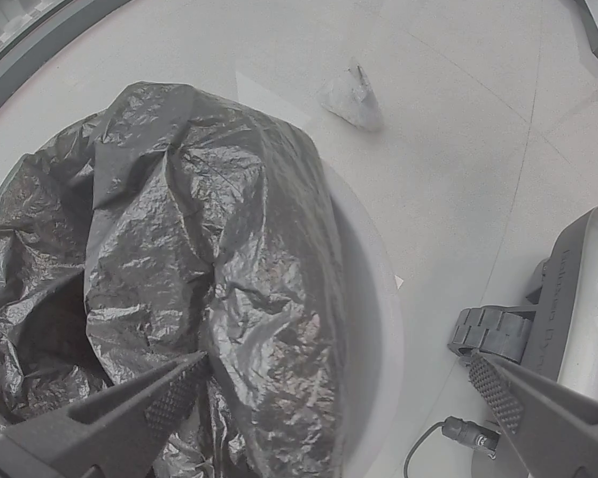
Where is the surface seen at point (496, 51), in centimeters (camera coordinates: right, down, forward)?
(53.7, -52.3, 55.3)

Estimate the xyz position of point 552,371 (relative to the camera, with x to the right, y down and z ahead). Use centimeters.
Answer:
(20.0, 11.1, 15.7)

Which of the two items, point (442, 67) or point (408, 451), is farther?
point (442, 67)

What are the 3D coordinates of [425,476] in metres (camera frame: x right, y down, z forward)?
(0.170, 0.343, 0.300)

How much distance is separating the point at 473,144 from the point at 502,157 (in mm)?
75

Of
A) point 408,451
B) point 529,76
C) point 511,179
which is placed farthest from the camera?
point 529,76

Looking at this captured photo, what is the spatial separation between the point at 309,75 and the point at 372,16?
0.276 meters

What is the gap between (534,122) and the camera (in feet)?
1.628

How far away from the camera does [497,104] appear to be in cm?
49.0

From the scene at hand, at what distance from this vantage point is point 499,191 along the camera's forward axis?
428mm

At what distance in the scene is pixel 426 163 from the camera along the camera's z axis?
0.422 metres

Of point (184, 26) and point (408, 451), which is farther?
point (184, 26)

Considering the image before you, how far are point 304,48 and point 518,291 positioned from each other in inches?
23.04

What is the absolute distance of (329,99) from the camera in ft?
1.327

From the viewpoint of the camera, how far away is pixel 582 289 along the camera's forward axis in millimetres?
164

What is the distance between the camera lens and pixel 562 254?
0.686 feet

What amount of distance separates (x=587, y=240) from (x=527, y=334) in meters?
0.118

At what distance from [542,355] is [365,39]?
2.009ft

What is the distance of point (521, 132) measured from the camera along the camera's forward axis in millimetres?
479

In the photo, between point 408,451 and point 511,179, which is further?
point 511,179

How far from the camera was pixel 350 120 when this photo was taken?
0.411m

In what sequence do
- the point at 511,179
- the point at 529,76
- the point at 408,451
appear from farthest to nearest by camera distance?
1. the point at 529,76
2. the point at 511,179
3. the point at 408,451

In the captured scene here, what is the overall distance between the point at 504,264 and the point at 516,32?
33.96 inches
